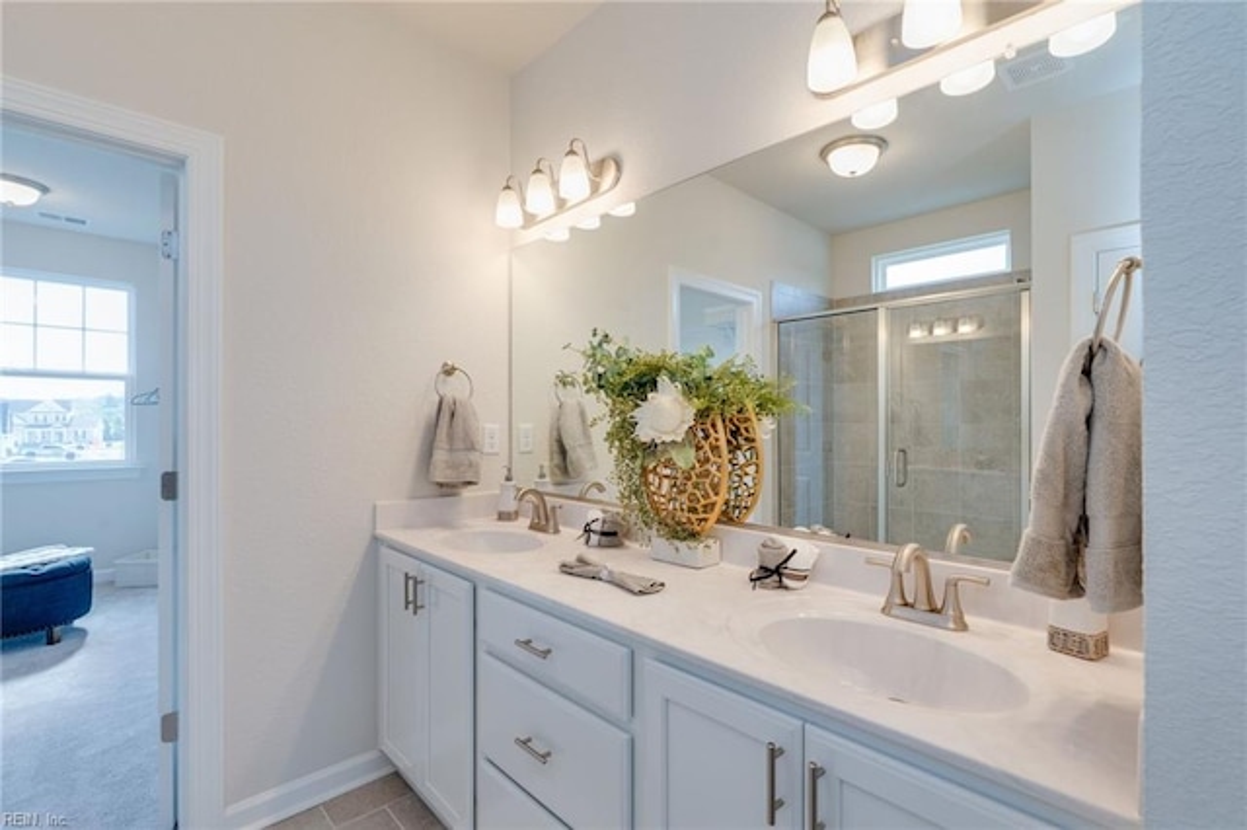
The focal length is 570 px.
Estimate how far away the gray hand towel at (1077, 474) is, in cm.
77.1
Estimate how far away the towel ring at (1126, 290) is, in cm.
82.6
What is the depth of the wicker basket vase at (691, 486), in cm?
149.9
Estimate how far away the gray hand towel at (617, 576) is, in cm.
135.3
